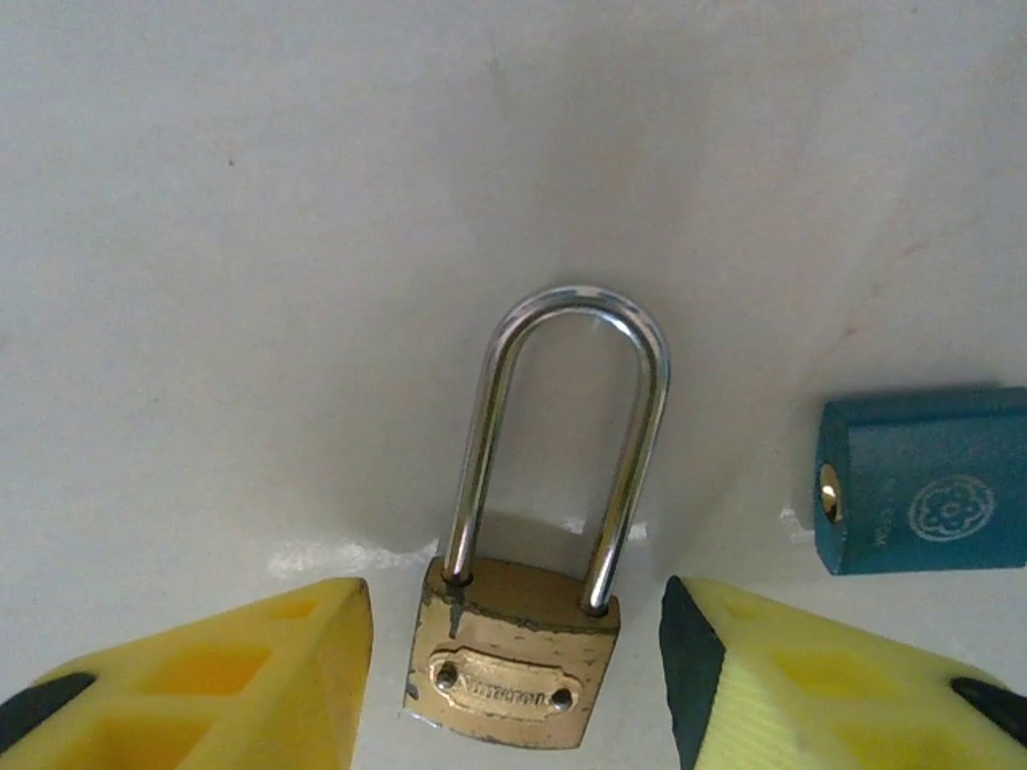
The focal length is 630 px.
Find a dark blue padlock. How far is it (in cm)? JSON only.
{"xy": [921, 472], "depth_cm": 7.8}
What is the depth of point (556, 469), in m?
0.093
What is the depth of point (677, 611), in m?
0.087
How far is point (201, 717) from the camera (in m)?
0.059
